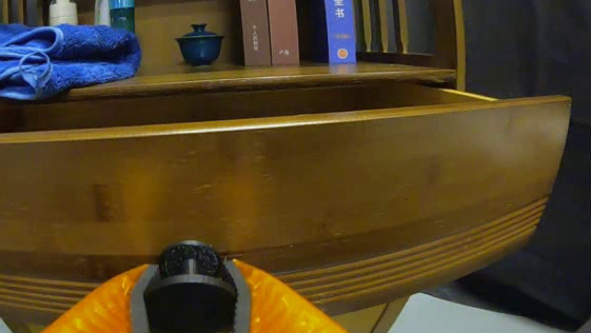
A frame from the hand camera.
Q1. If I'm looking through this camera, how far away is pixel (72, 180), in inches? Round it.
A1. Around 5in

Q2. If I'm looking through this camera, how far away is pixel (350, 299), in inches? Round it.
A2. Around 7in

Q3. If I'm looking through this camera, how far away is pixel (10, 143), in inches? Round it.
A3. Around 4in

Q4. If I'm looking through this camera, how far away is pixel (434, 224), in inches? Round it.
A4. Around 7in

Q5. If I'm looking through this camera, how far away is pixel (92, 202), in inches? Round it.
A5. Around 5in

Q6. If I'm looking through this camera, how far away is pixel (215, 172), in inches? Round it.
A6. Around 5in

